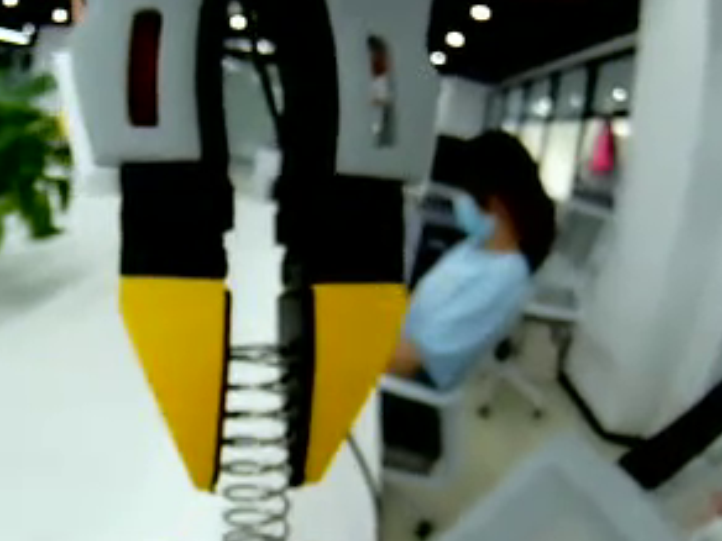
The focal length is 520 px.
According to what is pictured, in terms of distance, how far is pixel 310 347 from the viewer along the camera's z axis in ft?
0.36

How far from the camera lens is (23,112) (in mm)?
499

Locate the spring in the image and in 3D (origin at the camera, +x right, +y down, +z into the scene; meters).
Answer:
(255, 445), at (-0.022, 0.038, 0.107)

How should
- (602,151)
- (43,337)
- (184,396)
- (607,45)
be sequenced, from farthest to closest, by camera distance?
(607,45)
(602,151)
(43,337)
(184,396)

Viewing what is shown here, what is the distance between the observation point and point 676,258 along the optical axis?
6.920ft

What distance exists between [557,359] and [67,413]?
108.03 inches

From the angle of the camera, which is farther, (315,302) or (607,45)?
(607,45)

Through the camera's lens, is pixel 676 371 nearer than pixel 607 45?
Yes

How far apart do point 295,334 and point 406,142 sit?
5.0cm

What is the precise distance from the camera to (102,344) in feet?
1.71

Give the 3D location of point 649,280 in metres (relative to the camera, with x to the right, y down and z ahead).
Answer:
(1.386, 0.021, 2.238)

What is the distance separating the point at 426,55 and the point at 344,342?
0.07 meters

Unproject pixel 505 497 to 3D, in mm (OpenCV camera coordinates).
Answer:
(92, 130, 285)

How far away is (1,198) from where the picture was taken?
0.50 meters

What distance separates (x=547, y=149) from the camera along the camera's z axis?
5.11 meters

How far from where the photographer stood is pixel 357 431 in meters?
0.49

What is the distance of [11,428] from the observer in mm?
338

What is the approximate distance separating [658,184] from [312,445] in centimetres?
267.6
